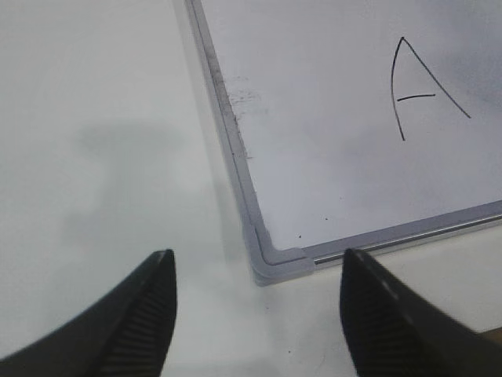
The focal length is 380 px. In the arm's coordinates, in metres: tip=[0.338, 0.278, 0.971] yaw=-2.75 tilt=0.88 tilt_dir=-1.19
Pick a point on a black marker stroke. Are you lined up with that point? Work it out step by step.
Black marker stroke: pixel (403, 39)
Spot straight below the gripper: (251, 342)
Offset right in the picture ≈ 0.166 m
Offset up in the picture ≈ 0.313 m
Picture right, in the arm's axes = (cos(yaw), sin(yaw)) = (cos(-2.75), sin(-2.75)) = (-0.924, -0.382)
Picture up, in the arm's axes = (-sin(yaw), cos(yaw)) = (0.382, -0.924)
Move = offset right × picture right + offset up × picture up = 0.166 × (-0.924, -0.382) + 0.313 × (0.382, -0.924) = (-0.034, -0.353) m
Goal = tip + move = (0.338, 0.278) + (-0.034, -0.353) = (0.304, -0.075) m
Distance to move = √((-0.034)² + (-0.353)²) = 0.355 m
Lined up (within 0.02 m)? 0.355 ≥ 0.02, so no
